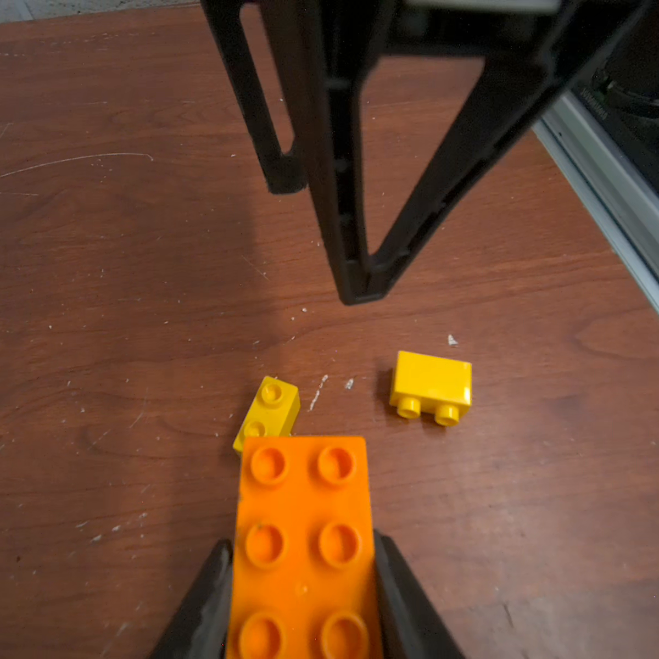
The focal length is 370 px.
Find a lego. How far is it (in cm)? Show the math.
Pixel: (433, 380)
Edge pixels: (392, 383), (470, 397)
Span in the image = √((470 - 392)² + (397 - 383)²) = 79 px
Actual span ≈ 3.2 cm
Distance = focal length · actual span / span in the image = 370 · 3.2 / 79 = 15.0 cm
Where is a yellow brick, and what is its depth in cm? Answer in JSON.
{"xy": [275, 406], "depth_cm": 14.6}
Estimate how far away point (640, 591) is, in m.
0.13
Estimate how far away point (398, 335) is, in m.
0.18
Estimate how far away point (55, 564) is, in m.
0.14
